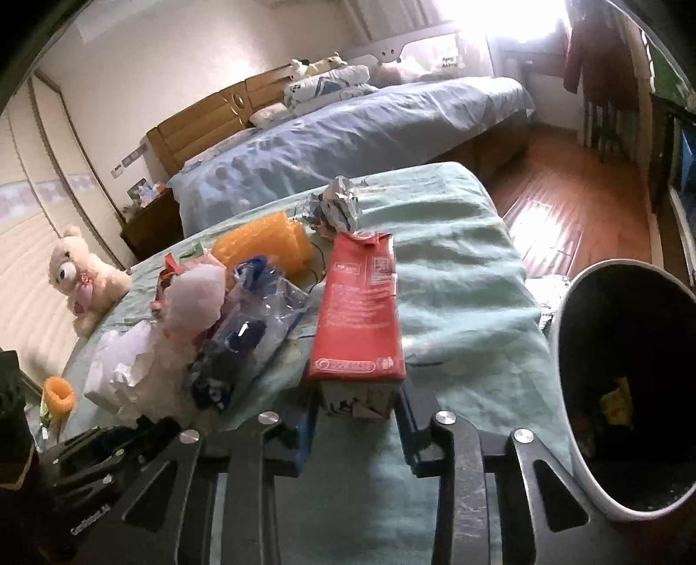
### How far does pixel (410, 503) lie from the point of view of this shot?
77 millimeters

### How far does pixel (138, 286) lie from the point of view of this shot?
342 millimeters

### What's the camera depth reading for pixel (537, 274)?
628 millimeters

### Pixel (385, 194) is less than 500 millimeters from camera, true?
yes

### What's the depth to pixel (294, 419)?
77 millimeters

